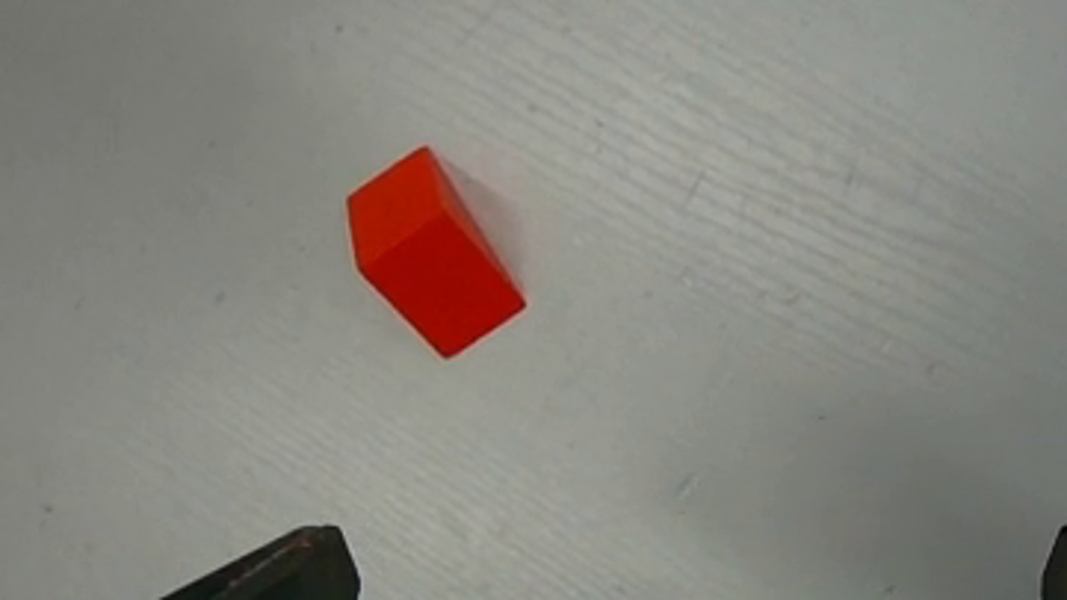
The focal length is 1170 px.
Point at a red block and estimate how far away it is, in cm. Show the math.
Position in the image: (421, 249)
Edge pixels: (377, 178), (475, 339)
Span in pixels = √((475 - 377)² + (339 - 178)²) = 188 px
Actual span ≈ 4.6 cm
Depth = focal length · actual span / span in pixels = 1170 · 4.6 / 188 = 28.6 cm
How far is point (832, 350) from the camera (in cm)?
27.6
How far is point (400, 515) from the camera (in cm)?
29.1
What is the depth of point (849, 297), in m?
0.28
